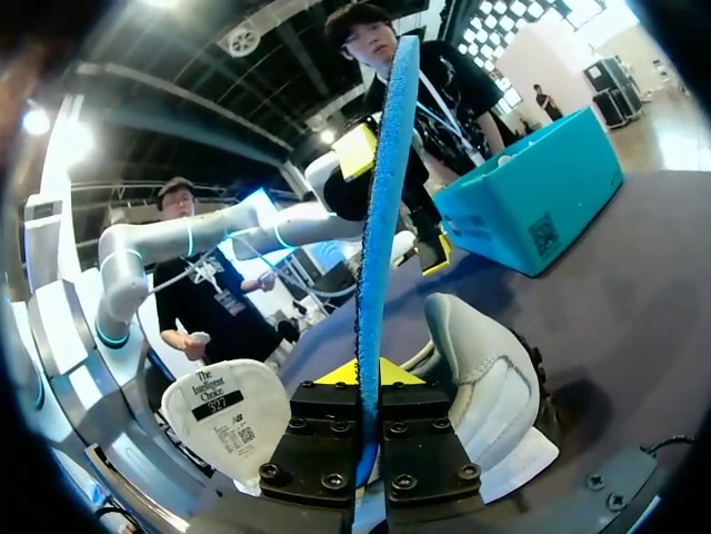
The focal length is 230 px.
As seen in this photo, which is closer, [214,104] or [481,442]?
[481,442]

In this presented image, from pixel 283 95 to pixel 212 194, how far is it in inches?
126.05

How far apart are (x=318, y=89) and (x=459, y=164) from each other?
6.107m

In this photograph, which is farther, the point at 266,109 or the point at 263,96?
the point at 266,109

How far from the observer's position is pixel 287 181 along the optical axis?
628.1cm

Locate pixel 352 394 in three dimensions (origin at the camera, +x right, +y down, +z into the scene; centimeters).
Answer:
(-0.7, 4.5, 7.9)

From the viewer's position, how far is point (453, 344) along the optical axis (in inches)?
3.79

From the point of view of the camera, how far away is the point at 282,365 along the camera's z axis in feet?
2.343

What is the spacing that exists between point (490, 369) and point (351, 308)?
70.3 centimetres

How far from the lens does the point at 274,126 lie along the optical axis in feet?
16.332

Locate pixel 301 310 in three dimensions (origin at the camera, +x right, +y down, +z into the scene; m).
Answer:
(-1.314, 0.705, 4.253)

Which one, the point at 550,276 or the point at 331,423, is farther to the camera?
the point at 550,276

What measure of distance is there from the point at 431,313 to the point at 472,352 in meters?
0.028

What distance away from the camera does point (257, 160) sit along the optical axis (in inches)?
211.52

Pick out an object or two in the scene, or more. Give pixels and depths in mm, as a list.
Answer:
- insole [383,200]: 62 mm

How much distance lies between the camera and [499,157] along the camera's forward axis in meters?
0.515

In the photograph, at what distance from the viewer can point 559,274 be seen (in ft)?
0.693

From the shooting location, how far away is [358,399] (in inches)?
3.04
